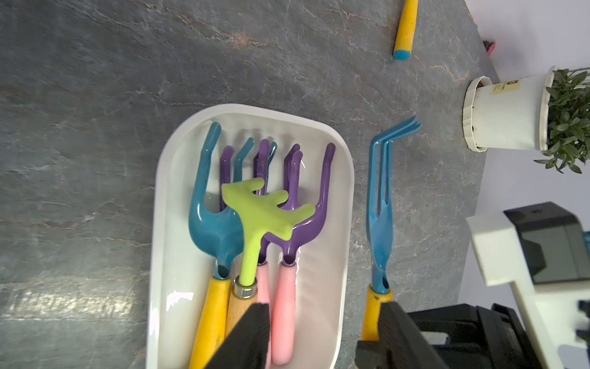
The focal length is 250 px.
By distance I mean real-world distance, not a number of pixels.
Find the distance between the spot at (x=284, y=74) and the spot at (x=44, y=102). -> 179 mm
What is the true 3D distance from the spot at (x=49, y=4) to the spot at (x=559, y=289)? -> 319 mm
Would you say the spot at (x=284, y=74) is behind the spot at (x=125, y=278), depth-wise, from the camera's view? -> yes
Does the spot at (x=202, y=54) sit beyond the 400 mm mark from the camera? -> no
